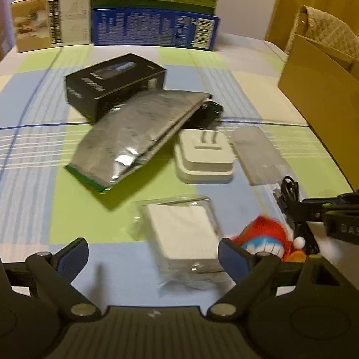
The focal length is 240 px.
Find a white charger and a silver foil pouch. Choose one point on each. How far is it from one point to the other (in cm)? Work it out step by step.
White charger: pixel (204, 158), depth ≈ 24.2 cm
Silver foil pouch: pixel (128, 141), depth ≈ 22.7 cm
Offset in the image plane ≈ 7.7 cm
Depth offset = 24.2 - 22.7 = 1.5 cm
Distance = √(offset in the image plane² + depth offset²) = √(7.7² + 1.5²) = 7.8 cm
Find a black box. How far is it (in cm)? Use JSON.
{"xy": [114, 78], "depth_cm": 29.3}
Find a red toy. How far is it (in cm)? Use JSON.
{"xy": [266, 236], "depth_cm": 17.3}
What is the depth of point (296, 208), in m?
0.207
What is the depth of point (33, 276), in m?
0.078
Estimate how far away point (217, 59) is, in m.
0.472
